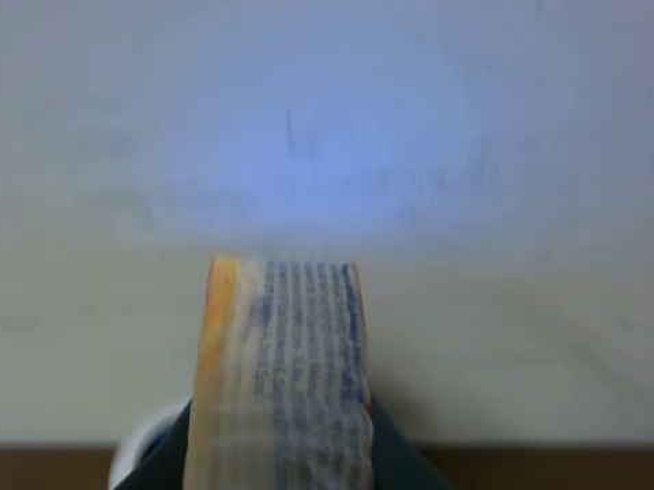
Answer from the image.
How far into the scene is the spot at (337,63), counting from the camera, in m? 0.154
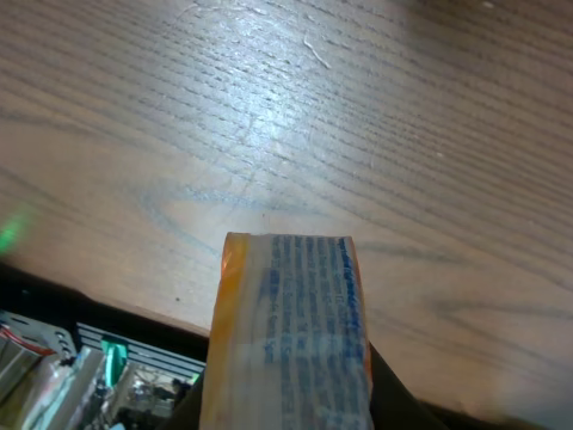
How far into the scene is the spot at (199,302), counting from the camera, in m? 0.299
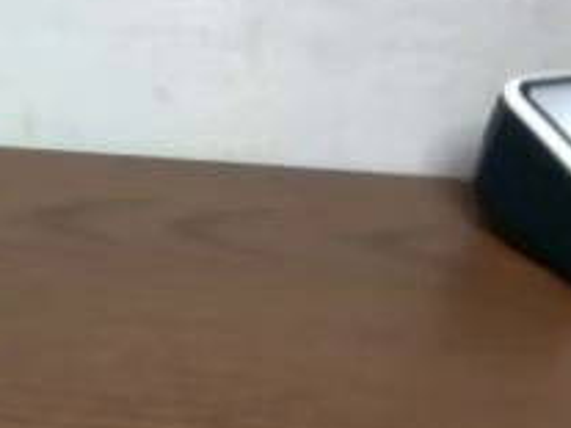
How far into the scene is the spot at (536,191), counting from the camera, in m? 0.545
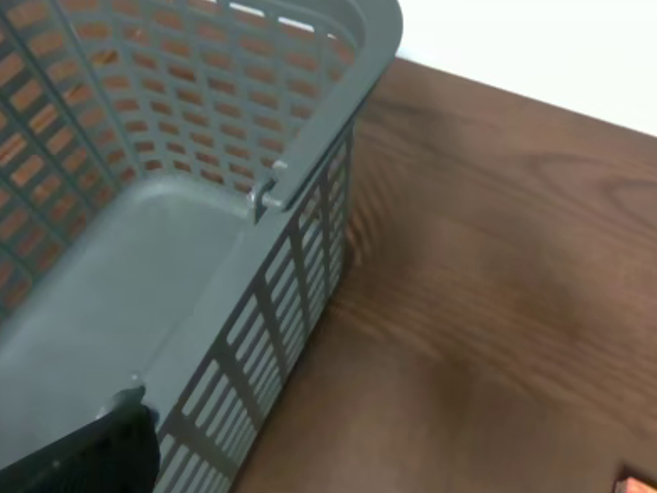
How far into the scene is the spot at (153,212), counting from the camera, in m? 0.570
